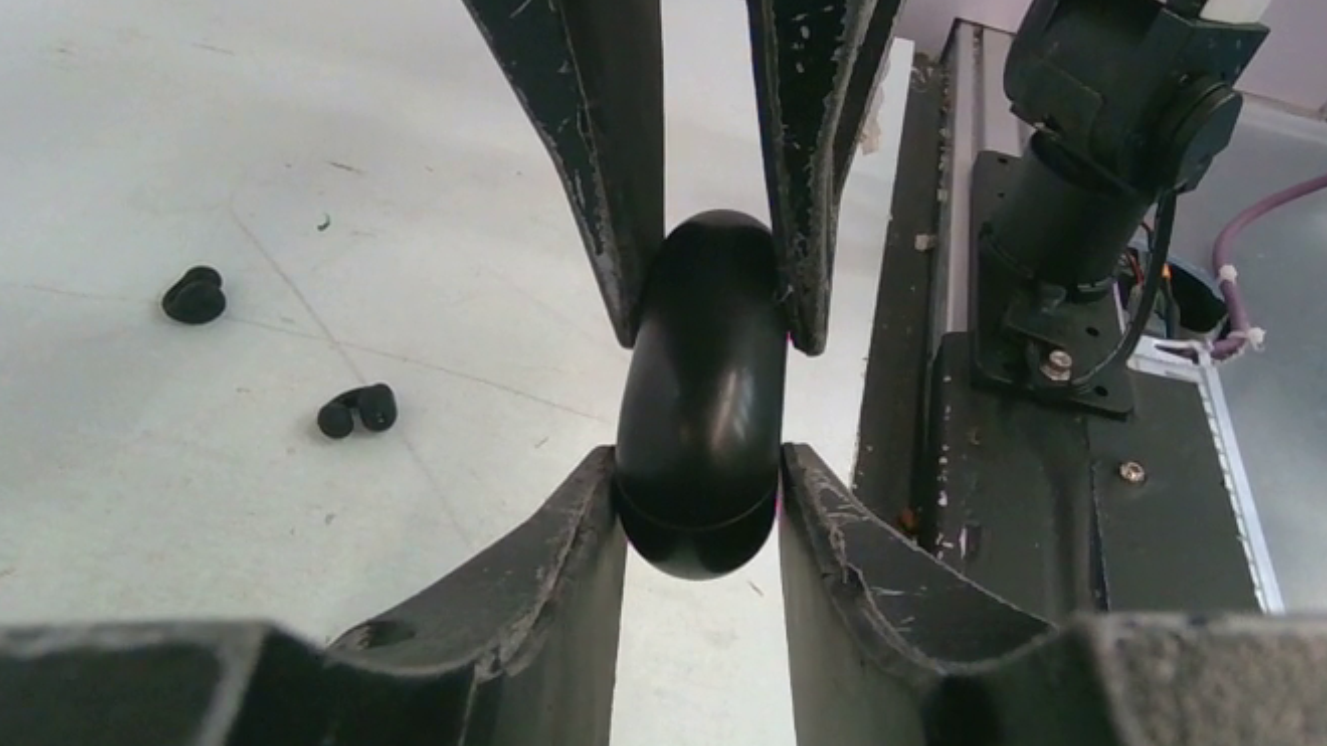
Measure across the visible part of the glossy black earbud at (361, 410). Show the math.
Real size ~ 2.6 cm
Opposite edges: (319, 418), (396, 404)
Size in pixels = sqrt((396 - 319)**2 + (418 - 404)**2) = 78 px
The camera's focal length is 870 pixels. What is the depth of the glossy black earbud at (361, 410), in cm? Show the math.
Distance from the camera = focal length * real size / size in pixels = 870 * 2.6 / 78 = 29.0 cm
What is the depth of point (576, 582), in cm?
8.7
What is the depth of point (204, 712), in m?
0.032
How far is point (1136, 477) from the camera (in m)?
0.343
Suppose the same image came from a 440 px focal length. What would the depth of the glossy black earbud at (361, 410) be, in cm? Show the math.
Distance from the camera = focal length * real size / size in pixels = 440 * 2.6 / 78 = 14.7 cm
